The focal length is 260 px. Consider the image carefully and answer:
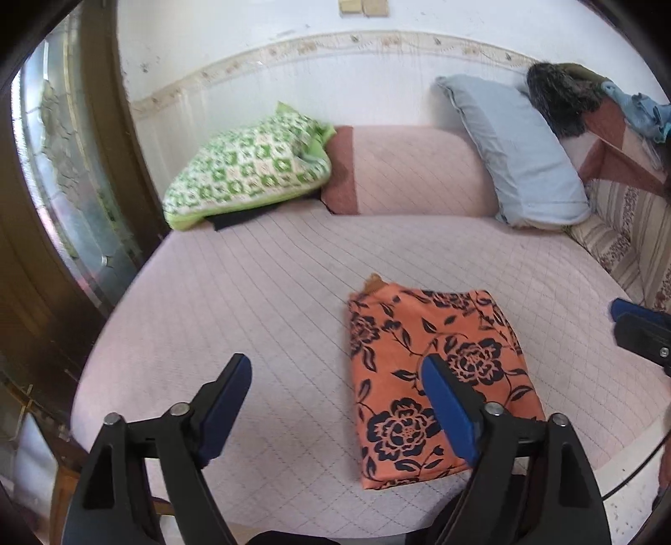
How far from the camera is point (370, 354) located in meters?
0.327

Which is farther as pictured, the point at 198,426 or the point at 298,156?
the point at 298,156

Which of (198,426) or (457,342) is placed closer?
(198,426)

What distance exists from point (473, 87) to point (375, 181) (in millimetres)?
461

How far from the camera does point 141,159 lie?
82.5 cm

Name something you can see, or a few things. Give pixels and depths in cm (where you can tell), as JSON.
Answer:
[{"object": "striped cushion", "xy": [629, 239]}, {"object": "pale blue pillow", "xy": [516, 151], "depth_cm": 47.7}, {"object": "pink bolster", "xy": [411, 172], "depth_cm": 61.6}, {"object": "green patterned pillow", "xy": [248, 168], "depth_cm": 53.1}, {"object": "pink quilted bed", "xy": [260, 319], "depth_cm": 43.6}]

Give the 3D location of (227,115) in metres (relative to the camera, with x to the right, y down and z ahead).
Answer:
(-0.412, -0.656, 0.769)

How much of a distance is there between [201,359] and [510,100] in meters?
1.062

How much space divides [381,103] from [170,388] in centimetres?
99.5

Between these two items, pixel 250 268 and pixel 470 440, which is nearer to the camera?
pixel 470 440

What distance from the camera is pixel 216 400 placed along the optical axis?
3.07 inches

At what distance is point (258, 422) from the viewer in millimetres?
307

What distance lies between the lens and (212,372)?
366mm

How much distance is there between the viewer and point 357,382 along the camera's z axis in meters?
0.302

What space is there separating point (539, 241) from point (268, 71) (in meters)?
1.024

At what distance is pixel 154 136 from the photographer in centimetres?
79.6

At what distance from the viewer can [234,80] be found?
0.671m

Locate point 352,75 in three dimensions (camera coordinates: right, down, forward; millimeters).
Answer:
(62, -723, 662)
